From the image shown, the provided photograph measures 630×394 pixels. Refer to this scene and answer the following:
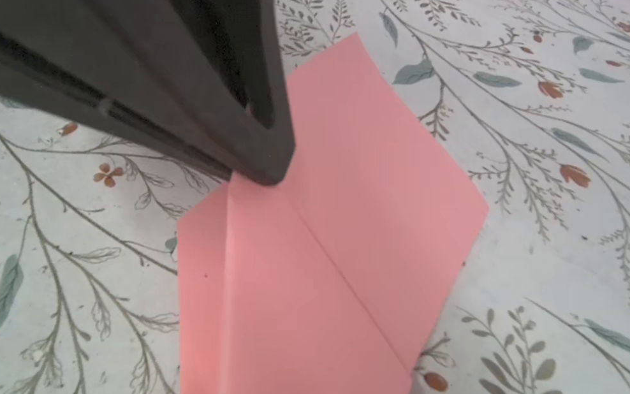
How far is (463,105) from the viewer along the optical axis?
262mm

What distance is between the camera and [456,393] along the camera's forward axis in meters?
0.149

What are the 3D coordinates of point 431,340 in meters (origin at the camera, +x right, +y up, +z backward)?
(0.040, -0.049, -0.160)

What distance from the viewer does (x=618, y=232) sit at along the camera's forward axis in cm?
22.1

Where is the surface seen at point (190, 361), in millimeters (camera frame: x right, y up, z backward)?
(-39, -48, -127)

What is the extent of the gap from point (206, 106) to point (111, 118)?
19 millimetres

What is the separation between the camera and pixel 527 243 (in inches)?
7.96

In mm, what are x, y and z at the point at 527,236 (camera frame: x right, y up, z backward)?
(92, -17, -205)

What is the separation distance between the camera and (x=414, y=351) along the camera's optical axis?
0.152 m

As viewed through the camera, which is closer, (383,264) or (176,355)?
(176,355)

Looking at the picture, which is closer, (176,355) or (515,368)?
(176,355)

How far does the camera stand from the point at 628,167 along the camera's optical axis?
0.842 feet

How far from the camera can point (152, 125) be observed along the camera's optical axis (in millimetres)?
84

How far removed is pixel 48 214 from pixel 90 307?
43mm

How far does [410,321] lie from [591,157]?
16.4cm

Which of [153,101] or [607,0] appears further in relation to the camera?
[607,0]

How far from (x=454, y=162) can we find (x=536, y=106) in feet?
0.315

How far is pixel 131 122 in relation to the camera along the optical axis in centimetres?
8.0

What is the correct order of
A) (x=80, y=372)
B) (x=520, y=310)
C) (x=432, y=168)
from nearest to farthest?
(x=80, y=372), (x=520, y=310), (x=432, y=168)

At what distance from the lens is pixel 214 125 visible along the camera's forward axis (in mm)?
80

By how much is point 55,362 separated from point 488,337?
0.150 metres

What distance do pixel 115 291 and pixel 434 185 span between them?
0.451 feet

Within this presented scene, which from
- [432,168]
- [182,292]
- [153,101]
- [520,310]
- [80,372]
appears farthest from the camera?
[432,168]
